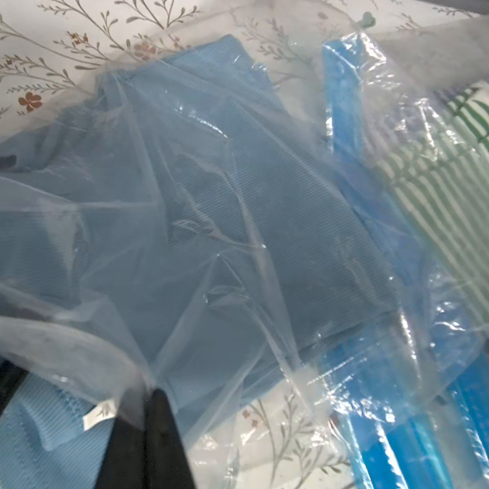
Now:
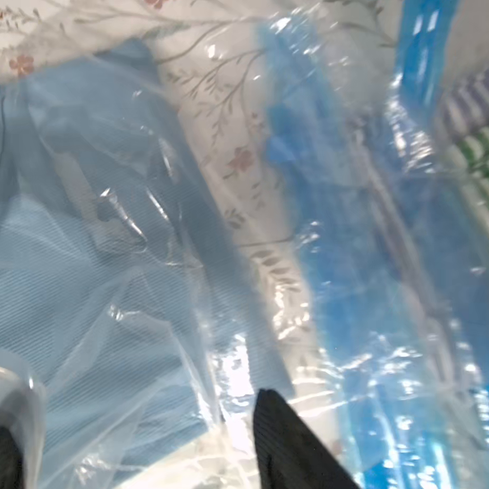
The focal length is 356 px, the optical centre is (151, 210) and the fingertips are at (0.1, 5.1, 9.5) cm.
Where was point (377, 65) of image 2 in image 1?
[319, 104]
